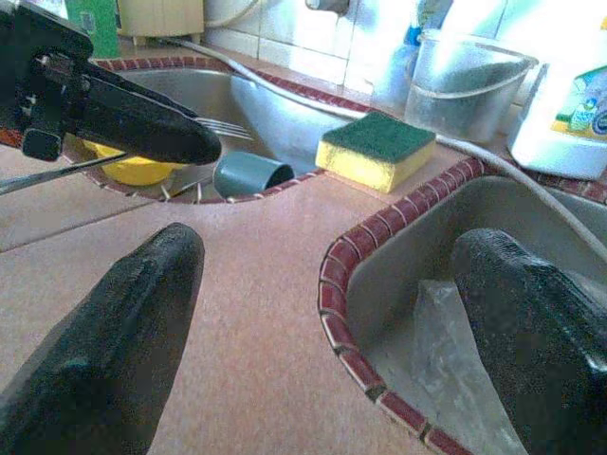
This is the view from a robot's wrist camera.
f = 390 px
The spot at (63,238) lies at roughly 0.197 m from the camera.
The distance from the spot at (29,64) to the spot at (294,349) is 0.154 m.
The nearer to the camera, of the spot at (224,185) and the spot at (294,349), is the spot at (294,349).
The Euclidean distance from the spot at (335,353) to the spot at (340,287) measures 0.046 m.
